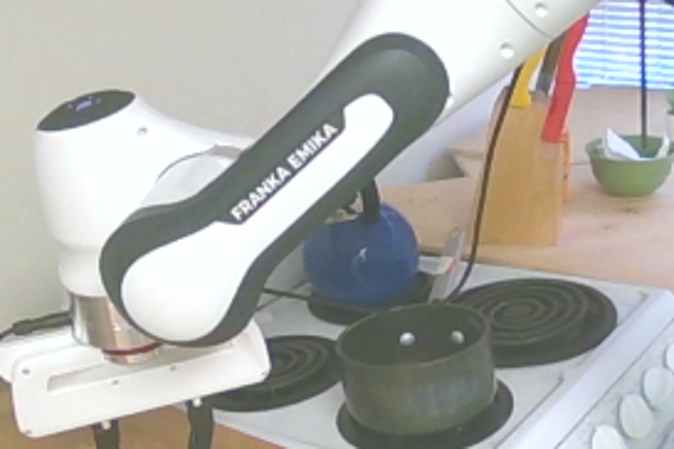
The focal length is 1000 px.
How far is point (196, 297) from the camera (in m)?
0.604
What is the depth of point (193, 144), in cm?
68.2
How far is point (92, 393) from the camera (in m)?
0.774
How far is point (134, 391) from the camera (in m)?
0.786
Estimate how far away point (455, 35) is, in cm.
56.9
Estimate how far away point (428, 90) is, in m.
0.563
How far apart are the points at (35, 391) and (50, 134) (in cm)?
20.7
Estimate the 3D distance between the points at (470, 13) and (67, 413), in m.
0.445
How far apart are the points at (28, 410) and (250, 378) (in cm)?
17.1
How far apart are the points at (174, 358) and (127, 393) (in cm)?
4.5
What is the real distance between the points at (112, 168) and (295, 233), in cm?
15.9
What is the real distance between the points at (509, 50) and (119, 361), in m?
0.392
